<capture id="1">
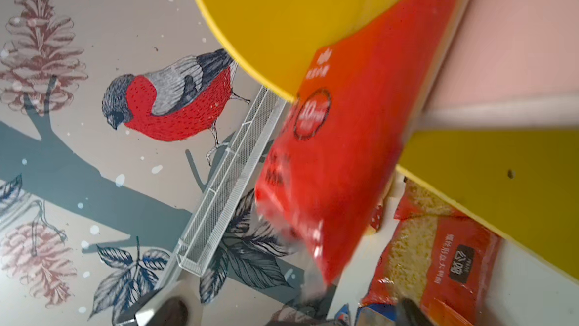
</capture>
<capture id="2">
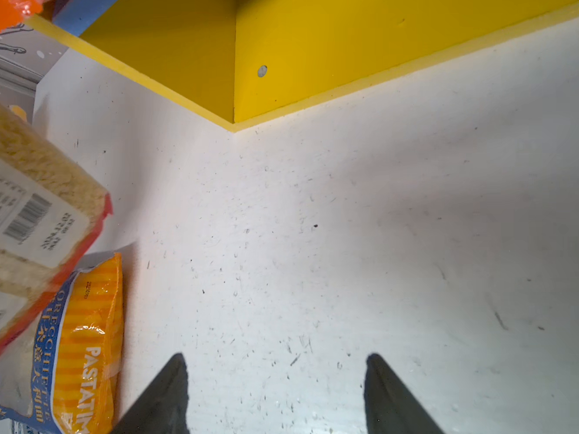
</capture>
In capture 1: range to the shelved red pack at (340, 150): 11.0 centimeters
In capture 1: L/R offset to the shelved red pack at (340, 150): right 1.8 centimeters
